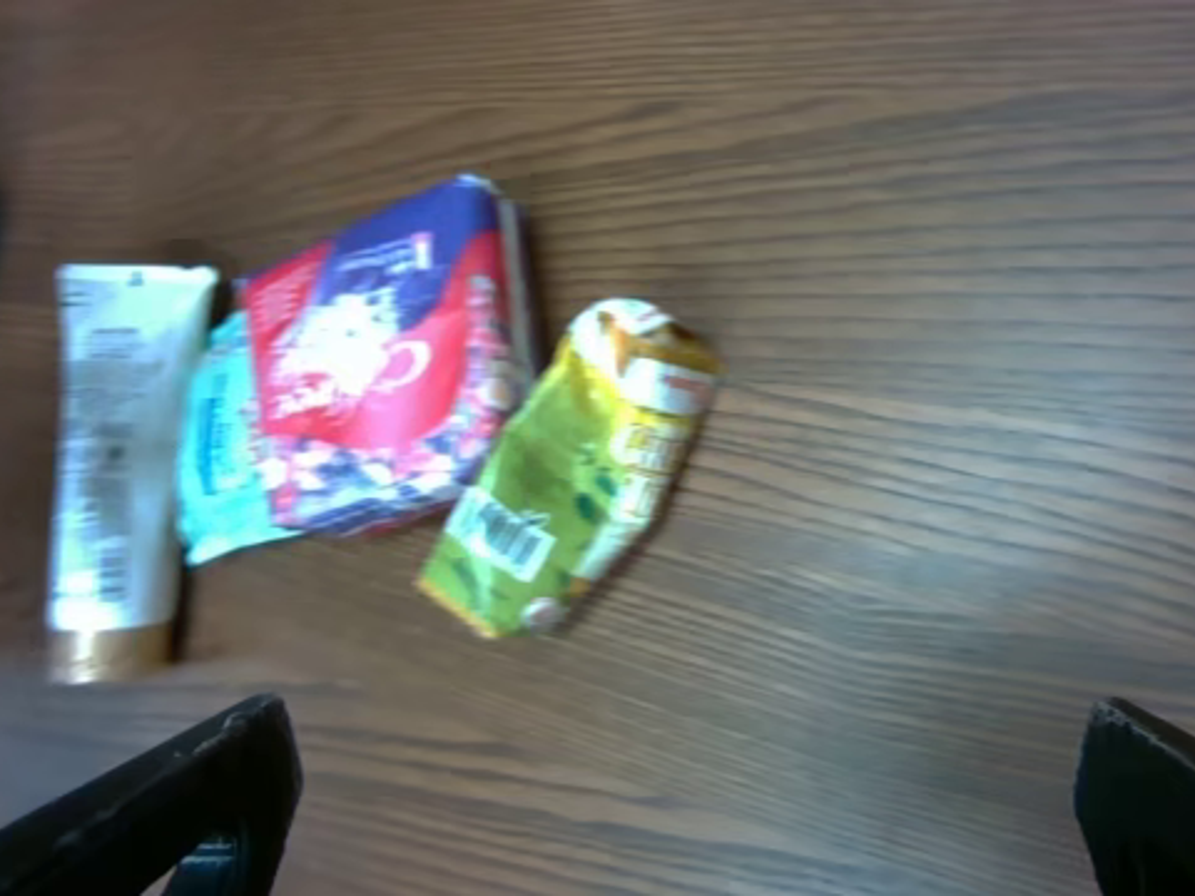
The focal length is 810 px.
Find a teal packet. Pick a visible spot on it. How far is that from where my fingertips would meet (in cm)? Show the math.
Where the fingertips would meet: at (680, 740), depth ≈ 9.5 cm
Teal packet: at (227, 523), depth ≈ 37.4 cm
Forward = object depth − fingertip depth = 37.4 − 9.5 = 27.9 cm
Right of the fingertips ≈ -21.1 cm
Down from the fingertips ≈ 0.3 cm
Straight-line distance = √(forward² + right² + down²) = √(27.9² + (-21.1)² + 0.3²) = 35.0 cm
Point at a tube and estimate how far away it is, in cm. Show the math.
Position in the image: (133, 307)
Opposite edges: (124, 677), (137, 267)
Apparent span = √((137 − 124)² + (677 − 267)²) = 410 px
Actual span ≈ 21.1 cm
Distance from the camera = focal length × actual span / apparent span = 810 × 21.1 / 410 = 41.7 cm
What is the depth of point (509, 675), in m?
0.344
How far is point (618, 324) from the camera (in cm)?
29.2
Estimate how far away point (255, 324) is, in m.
0.351
